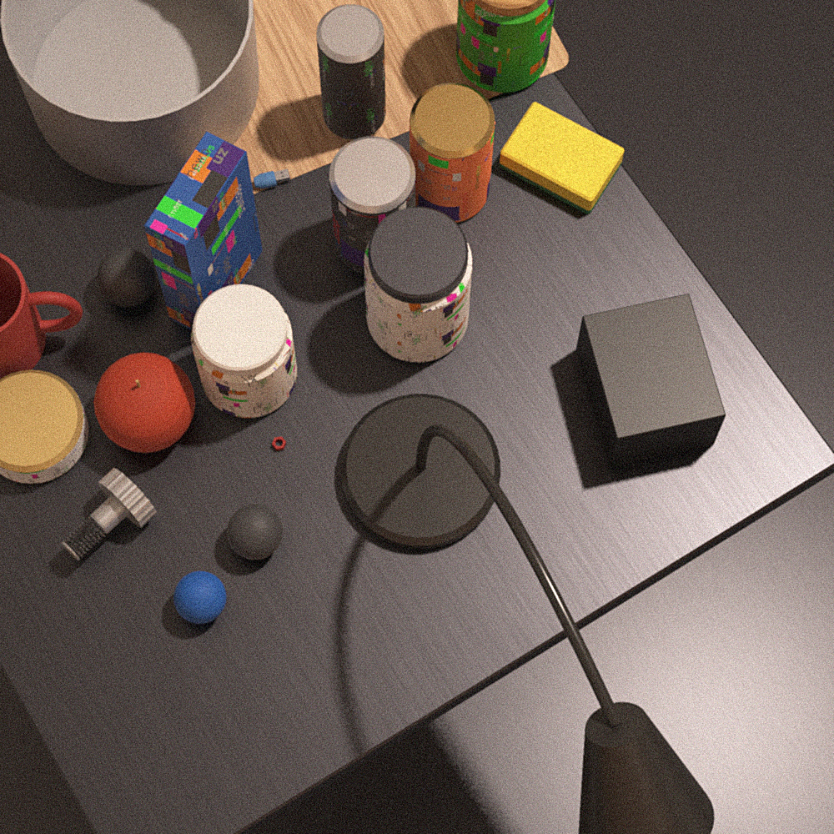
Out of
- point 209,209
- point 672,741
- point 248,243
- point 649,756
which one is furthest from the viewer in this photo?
point 672,741

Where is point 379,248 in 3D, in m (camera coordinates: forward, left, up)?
(1.531, 0.028, 0.127)

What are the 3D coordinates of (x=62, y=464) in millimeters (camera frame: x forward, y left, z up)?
(1581, 275, -37)

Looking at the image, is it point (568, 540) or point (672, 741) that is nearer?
point (568, 540)

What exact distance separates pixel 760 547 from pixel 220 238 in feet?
3.735

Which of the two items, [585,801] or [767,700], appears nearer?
[585,801]

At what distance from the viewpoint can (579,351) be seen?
162.7 centimetres

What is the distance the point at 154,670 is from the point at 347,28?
517mm

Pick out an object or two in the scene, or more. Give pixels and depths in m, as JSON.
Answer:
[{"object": "jar", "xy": [418, 283], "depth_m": 1.521}]

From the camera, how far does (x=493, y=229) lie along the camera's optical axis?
66.04 inches

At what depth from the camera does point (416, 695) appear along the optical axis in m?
1.542

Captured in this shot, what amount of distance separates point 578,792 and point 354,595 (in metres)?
0.903

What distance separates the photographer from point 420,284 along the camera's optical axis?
4.989 ft

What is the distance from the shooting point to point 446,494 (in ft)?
5.178

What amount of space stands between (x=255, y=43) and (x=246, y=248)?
6.86 inches

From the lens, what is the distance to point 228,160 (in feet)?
4.934

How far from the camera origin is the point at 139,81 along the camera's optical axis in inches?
67.70

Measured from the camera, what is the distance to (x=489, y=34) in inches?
64.30
